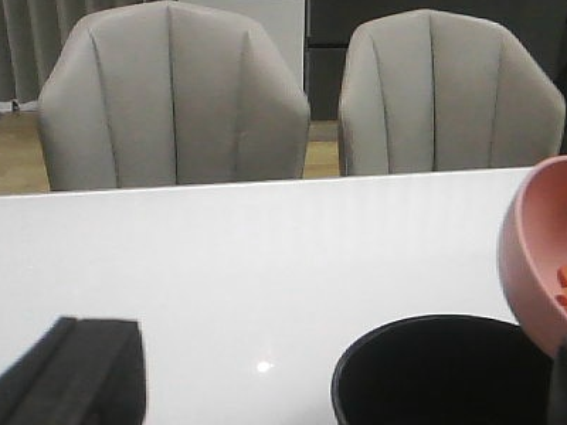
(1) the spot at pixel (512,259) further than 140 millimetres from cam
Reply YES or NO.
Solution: YES
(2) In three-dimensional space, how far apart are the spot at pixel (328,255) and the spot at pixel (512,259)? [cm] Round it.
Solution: 42
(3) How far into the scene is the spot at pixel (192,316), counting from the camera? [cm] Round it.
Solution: 64
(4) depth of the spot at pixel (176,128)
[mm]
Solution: 1321
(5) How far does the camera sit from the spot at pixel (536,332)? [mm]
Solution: 319
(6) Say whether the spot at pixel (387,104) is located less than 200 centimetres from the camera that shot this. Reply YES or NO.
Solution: YES
